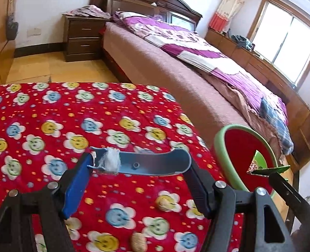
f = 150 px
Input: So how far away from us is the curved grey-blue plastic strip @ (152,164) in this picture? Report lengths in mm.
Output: 111 millimetres.
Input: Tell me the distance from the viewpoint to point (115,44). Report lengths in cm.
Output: The depth is 122.6 centimetres.
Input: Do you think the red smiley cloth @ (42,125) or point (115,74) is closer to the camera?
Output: The red smiley cloth @ (42,125) is closest.
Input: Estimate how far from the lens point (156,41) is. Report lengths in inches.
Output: It's roughly 44.6 inches from the lens.
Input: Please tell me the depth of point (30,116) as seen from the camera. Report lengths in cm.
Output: Point (30,116) sits about 20.6 centimetres away.
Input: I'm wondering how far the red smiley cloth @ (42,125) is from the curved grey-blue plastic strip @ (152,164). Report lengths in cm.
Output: 21.6 centimetres
